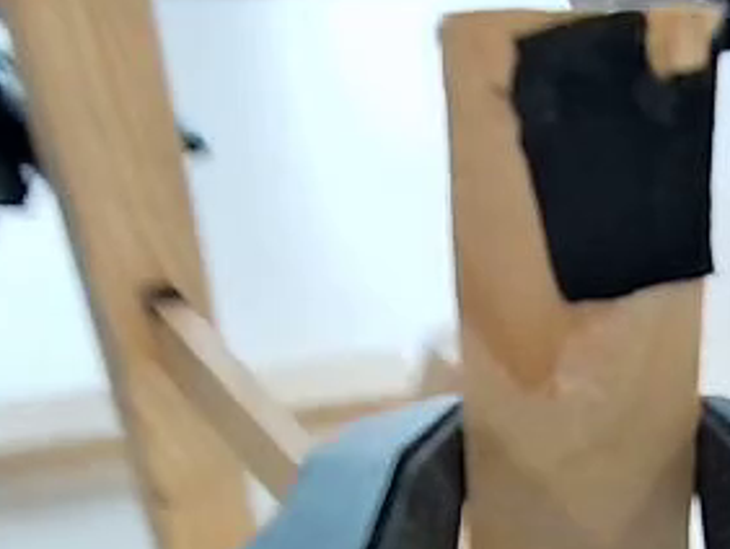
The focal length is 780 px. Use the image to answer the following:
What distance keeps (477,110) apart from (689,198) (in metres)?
0.03

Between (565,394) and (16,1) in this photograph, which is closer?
(565,394)

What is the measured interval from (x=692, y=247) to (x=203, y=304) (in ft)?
0.73

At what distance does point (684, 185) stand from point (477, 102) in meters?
0.02

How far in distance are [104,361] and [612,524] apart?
228 mm

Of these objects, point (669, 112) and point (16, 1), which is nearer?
point (669, 112)

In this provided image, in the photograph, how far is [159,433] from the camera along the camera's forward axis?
288 millimetres

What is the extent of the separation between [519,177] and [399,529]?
40 millimetres

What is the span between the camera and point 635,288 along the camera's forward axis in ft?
0.28

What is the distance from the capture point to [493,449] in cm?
9.2

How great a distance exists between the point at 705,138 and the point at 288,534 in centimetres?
5.9

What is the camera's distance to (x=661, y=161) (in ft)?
0.27

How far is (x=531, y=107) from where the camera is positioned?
0.281 ft

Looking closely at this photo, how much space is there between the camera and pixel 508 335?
0.09 m

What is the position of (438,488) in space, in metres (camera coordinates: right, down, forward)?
(0.008, 0.023, 0.084)

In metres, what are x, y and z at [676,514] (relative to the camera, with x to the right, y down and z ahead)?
(0.037, 0.029, 0.088)

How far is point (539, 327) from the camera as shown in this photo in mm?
89

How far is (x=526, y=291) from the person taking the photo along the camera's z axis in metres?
0.09

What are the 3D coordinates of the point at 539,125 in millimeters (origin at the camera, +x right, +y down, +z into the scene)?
(19, -16, 86)

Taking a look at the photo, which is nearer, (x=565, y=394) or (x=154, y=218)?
(x=565, y=394)

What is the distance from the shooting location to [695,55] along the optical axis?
0.08 meters
